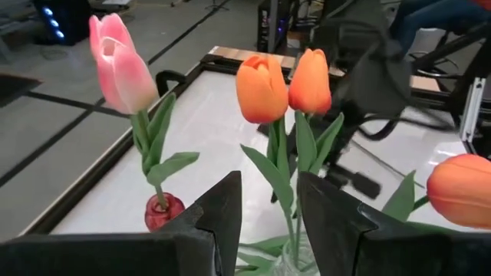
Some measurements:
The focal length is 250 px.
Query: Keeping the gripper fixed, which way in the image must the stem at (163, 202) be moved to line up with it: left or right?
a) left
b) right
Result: b
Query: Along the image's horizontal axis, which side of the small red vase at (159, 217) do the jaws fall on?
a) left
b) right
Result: b
